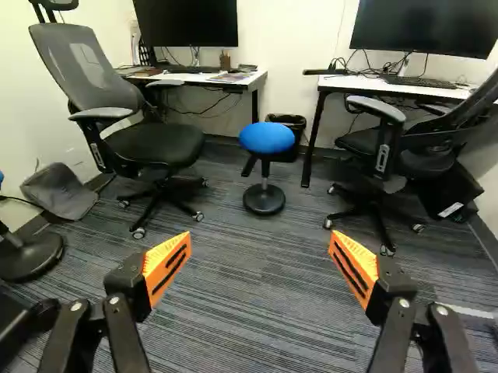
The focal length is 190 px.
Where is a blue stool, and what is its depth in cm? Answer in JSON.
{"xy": [265, 139], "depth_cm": 97.8}
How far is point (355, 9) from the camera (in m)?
1.252
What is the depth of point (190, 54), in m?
1.674
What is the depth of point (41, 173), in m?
1.171
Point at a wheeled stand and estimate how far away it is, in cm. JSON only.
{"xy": [370, 205], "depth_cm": 132.7}
